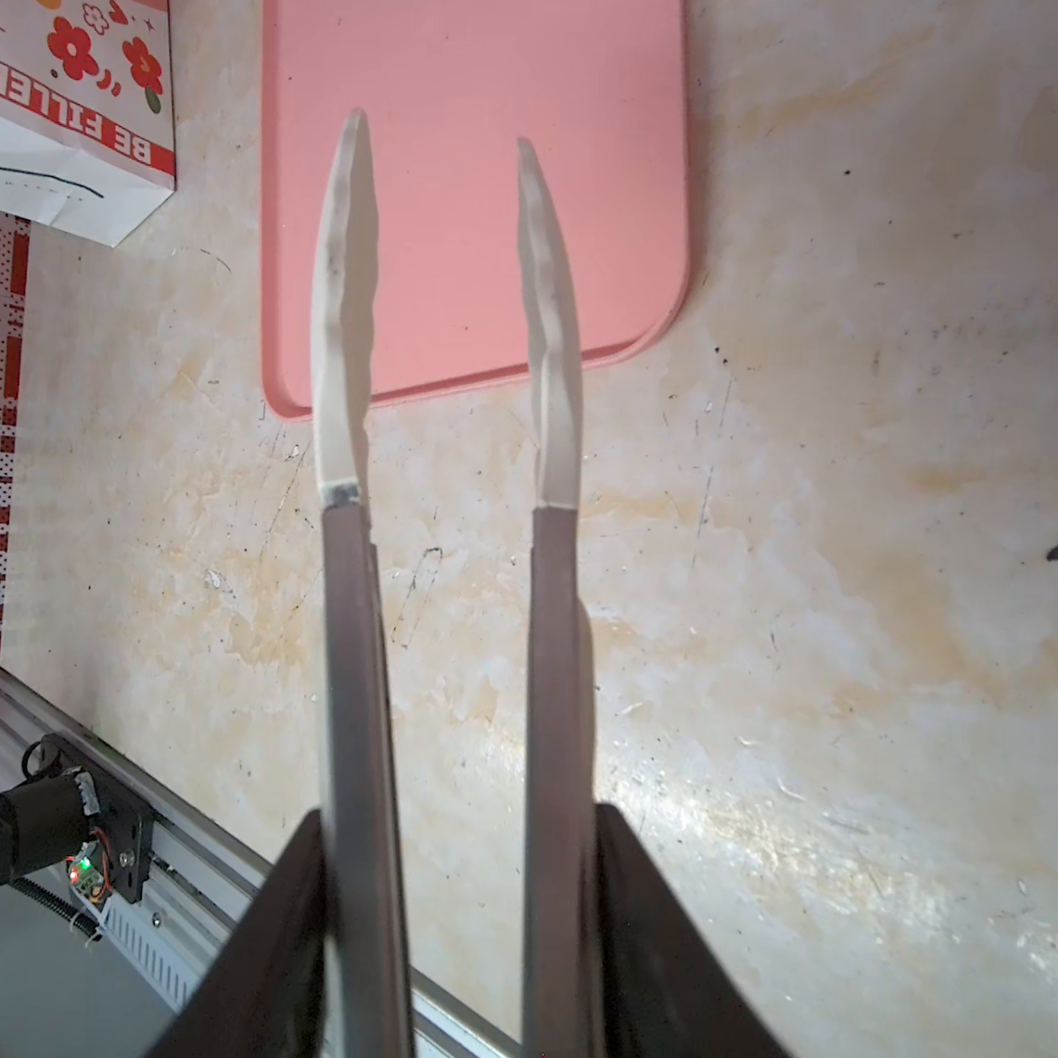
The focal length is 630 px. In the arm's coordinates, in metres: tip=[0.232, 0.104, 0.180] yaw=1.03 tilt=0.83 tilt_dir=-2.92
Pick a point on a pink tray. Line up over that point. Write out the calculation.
Pink tray: pixel (481, 50)
Spot straight below the gripper: (445, 853)
Offset right in the picture ≈ -0.100 m (measured in the arm's xy plane; from this camera angle, the point appears right of the landing spot)
Offset up in the picture ≈ 0.278 m
Picture right, in the arm's axes = (cos(yaw), sin(yaw)) = (cos(1.03), sin(1.03)) = (0.515, 0.857)
Picture up, in the arm's axes = (-sin(yaw), cos(yaw)) = (-0.857, 0.515)
Move = offset right × picture right + offset up × picture up = -0.100 × (0.515, 0.857) + 0.278 × (-0.857, 0.515) = (-0.290, 0.057) m
Target = tip + move = (0.232, 0.104) + (-0.290, 0.057) = (-0.058, 0.161) m
Distance to move = √((-0.290)² + 0.057²) = 0.296 m
Lined up to begin with (within 0.02 m)? 0.296 ≥ 0.02, so no
